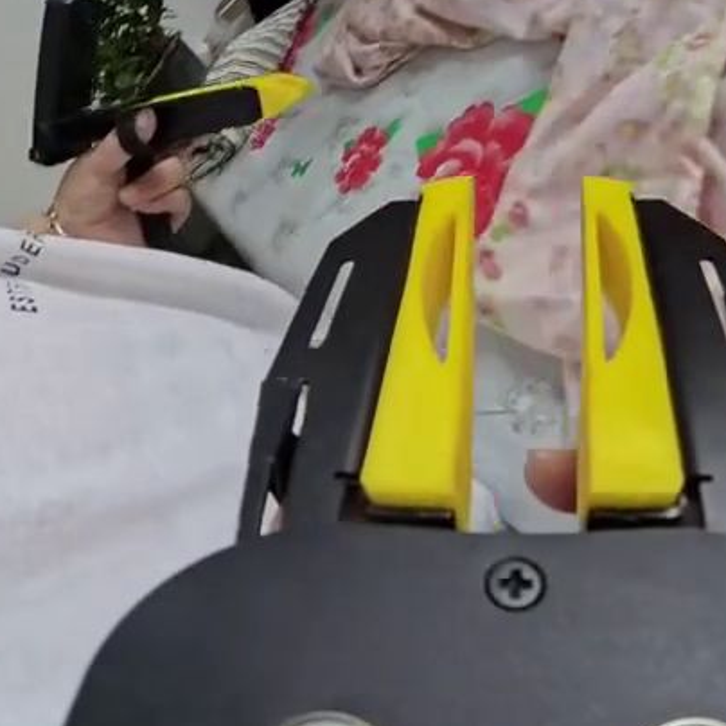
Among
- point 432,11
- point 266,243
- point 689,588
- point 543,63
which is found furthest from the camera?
point 266,243

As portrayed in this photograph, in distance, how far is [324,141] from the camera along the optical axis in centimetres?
58.6

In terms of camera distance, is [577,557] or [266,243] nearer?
[577,557]

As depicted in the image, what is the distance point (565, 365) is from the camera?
0.926ft

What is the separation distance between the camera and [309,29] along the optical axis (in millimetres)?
770

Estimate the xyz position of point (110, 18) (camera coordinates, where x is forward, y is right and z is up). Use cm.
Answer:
(94.7, -64.5, 71.8)

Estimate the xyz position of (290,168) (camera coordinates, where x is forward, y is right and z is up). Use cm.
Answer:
(63.9, -10.4, 24.7)

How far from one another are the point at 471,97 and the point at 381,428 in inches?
15.84

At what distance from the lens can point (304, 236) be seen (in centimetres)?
54.7

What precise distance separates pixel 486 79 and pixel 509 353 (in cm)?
24.8

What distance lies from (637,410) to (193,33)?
1.71 meters

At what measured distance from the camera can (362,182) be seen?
487 millimetres

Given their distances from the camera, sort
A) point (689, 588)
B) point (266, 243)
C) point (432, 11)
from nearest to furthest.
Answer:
point (689, 588) < point (432, 11) < point (266, 243)

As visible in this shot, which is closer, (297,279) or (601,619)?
(601,619)

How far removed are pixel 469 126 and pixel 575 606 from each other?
15.99 inches

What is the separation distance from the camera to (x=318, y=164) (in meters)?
0.58

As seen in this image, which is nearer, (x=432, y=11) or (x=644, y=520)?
(x=644, y=520)

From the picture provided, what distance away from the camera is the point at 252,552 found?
0.06m

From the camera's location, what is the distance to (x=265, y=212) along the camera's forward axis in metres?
0.66

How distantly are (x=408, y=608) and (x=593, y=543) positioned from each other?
0.069 ft

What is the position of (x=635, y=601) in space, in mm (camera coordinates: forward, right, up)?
(48, 26, -27)

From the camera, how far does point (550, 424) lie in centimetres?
28.2

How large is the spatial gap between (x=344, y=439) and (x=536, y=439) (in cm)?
23.8
